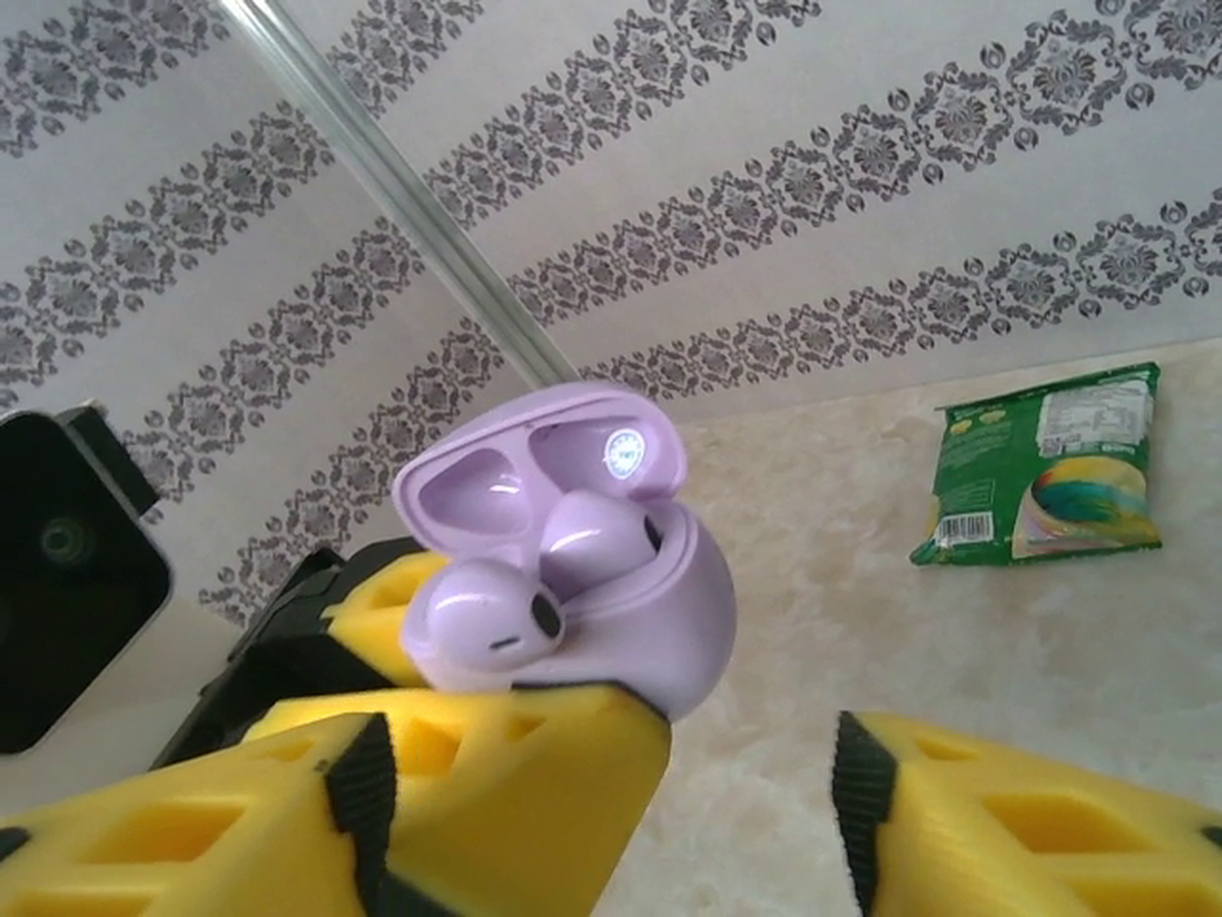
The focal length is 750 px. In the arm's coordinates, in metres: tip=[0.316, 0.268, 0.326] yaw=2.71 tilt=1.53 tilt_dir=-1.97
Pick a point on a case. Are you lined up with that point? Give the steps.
Case: pixel (659, 593)
Where the gripper would land if lowered vertically: below the picture
Error right in the picture ≈ 0.013 m
Error up in the picture ≈ 0.013 m
Picture right, in the arm's axes = (cos(yaw), sin(yaw)) = (cos(2.71), sin(2.71)) = (-0.908, 0.418)
Picture up, in the arm's axes = (-sin(yaw), cos(yaw)) = (-0.418, -0.908)
Move = error right × picture right + error up × picture up = 0.013 × (-0.908, 0.418) + 0.013 × (-0.418, -0.908) = (-0.017, -0.006) m
New position = tip + move = (0.316, 0.268) + (-0.017, -0.006) = (0.299, 0.262) m
Length of the move = √((-0.017)² + (-0.006)²) = 0.018 m
Lined up (within 0.02 m)? 0.018 < 0.02, so yes
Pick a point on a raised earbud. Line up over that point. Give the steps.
Raised earbud: pixel (487, 621)
Where the gripper would land if lowered vertically: below the picture
Error right in the picture ≈ -0.010 m
Error up in the picture ≈ 0.014 m
Picture right, in the arm's axes = (cos(yaw), sin(yaw)) = (cos(2.71), sin(2.71)) = (-0.908, 0.418)
Picture up, in the arm's axes = (-sin(yaw), cos(yaw)) = (-0.418, -0.908)
Move = error right × picture right + error up × picture up = -0.010 × (-0.908, 0.418) + 0.014 × (-0.418, -0.908) = (0.003, -0.017) m
New position = tip + move = (0.316, 0.268) + (0.003, -0.017) = (0.319, 0.251) m
Length of the move = √(0.003² + (-0.017)²) = 0.017 m
Lined up before the move (within 0.02 m)? 0.017 < 0.02, so yes
